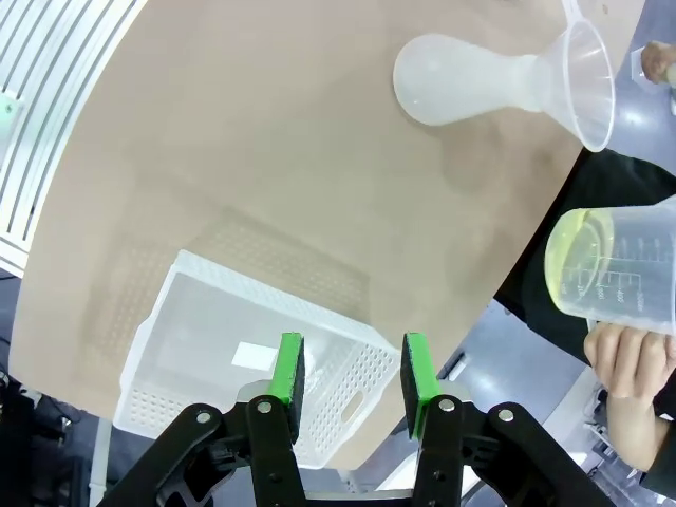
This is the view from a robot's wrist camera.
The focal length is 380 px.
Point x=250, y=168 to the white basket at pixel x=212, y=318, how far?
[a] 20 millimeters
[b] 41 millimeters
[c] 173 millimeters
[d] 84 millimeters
c
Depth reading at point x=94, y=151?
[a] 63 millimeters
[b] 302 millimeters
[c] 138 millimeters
b
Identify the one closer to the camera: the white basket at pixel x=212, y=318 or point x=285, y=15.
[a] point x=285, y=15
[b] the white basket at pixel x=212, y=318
a
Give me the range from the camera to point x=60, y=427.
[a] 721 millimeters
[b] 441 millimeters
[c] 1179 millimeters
c
